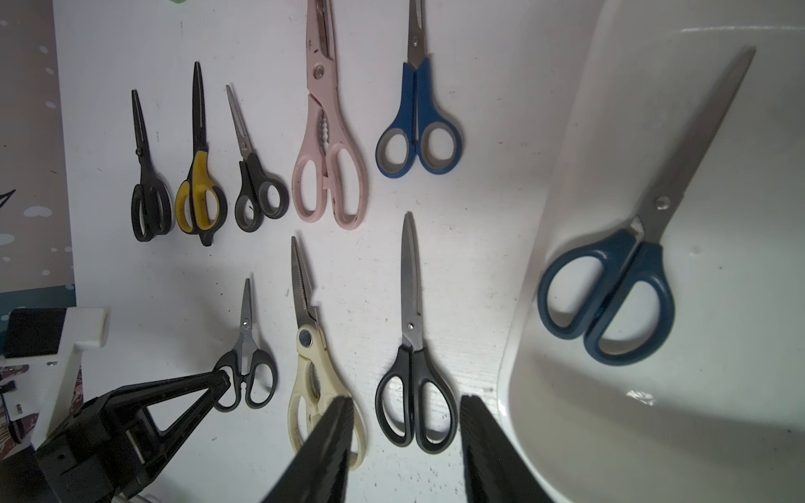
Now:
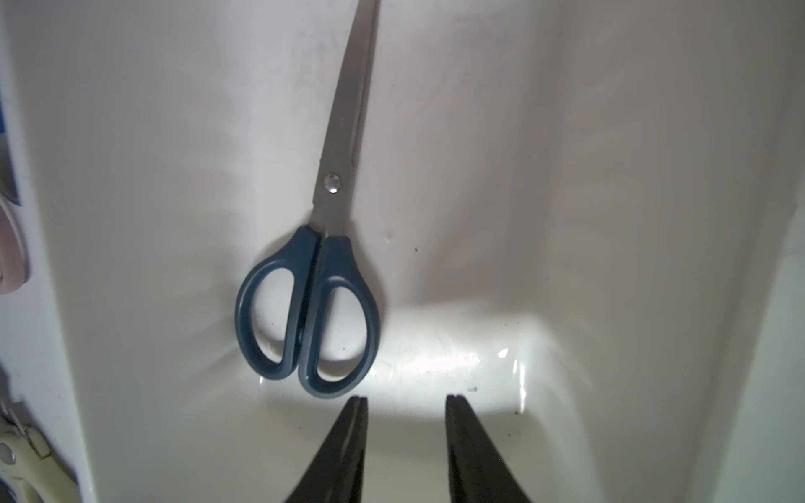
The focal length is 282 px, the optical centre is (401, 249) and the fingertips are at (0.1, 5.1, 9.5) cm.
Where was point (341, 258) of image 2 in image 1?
[652, 260]
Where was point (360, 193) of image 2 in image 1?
[678, 214]
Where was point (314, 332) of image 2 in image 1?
[613, 311]
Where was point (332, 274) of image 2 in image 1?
[642, 270]
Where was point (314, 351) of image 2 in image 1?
[602, 328]
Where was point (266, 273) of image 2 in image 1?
[574, 258]
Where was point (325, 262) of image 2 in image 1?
[641, 260]
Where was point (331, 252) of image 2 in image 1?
[646, 254]
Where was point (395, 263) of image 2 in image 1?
[694, 273]
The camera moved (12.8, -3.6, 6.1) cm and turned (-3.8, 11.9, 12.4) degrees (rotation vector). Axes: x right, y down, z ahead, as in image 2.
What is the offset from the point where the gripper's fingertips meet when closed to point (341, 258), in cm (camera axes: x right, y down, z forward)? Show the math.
Same point in image 1: (652, 260)
Lens distortion: small
With the camera's turn undone = (652, 260) rotated by (3.8, -11.9, -12.4) degrees = (559, 200)
Disparity in x = 559 - 341 = 218 px
Pixels from centre = 559 - 401 = 158 px
Depth = (focal length * move right - pixels from centre * move ahead) / disparity = (282 * 12.8 - 158 * 6.1) / 218 = (3609.6 - 963.8) / 218 = 2645.8 / 218 = 12.1 cm
Right of the camera = (x - centre x) * depth / focal length = (341 - 401) * 12.1 / 282 = -2.6 cm
Down from the camera = (y - centre y) * depth / focal length = (258 - 249) * 12.1 / 282 = 0.4 cm
Offset = (right, down, depth) - fingertips = (-2.6, 0.4, 12.1) - (0.1, 5.1, 9.5) = (-2.7, -4.7, 2.6) cm
If I closed now, would that point be between the fingertips? no
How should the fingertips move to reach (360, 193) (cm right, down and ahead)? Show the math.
Same point in image 1: (678, 214)
Lens distortion: small
With the camera's turn undone = (678, 214) rotated by (3.8, -11.9, -12.4) degrees = (572, 157)
Disparity in x = 572 - 360 = 212 px
Pixels from centre = 572 - 401 = 171 px
Depth = (focal length * move right - pixels from centre * move ahead) / disparity = (282 * 12.8 - 171 * 6.1) / 212 = (3609.6 - 1043.1) / 212 = 2566.5 / 212 = 12.1 cm
Right of the camera ~ -1.7 cm
Down from the camera ~ -2.2 cm
Offset = (right, down, depth) - fingertips = (-1.7, -2.2, 12.1) - (0.1, 5.1, 9.5) = (-1.8, -7.3, 2.6) cm
If I closed now, would that point be between the fingertips? no
